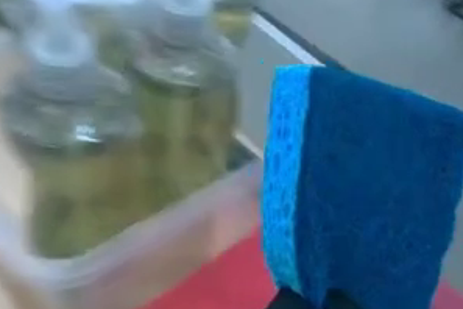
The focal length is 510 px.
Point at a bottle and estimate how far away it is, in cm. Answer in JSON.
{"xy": [67, 105], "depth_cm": 23.2}
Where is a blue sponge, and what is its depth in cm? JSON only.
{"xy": [365, 159], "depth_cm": 10.9}
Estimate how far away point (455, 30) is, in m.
2.538
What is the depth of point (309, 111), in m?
0.099
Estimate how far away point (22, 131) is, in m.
0.227
